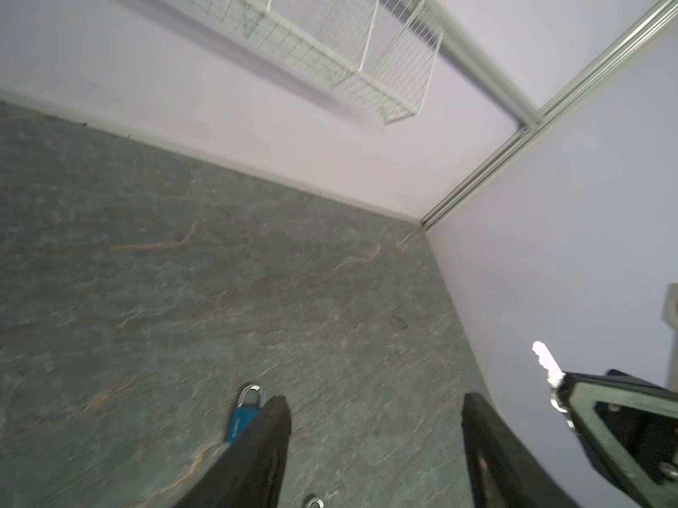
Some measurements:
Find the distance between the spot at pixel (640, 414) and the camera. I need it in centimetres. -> approx. 16 cm
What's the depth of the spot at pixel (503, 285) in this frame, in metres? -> approx. 0.69 m
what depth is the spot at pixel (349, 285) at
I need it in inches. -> approx. 23 in
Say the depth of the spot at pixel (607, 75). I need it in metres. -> approx. 0.55 m
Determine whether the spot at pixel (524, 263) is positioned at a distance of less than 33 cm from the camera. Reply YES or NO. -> NO
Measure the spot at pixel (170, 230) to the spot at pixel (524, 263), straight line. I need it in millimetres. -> approx. 731 mm
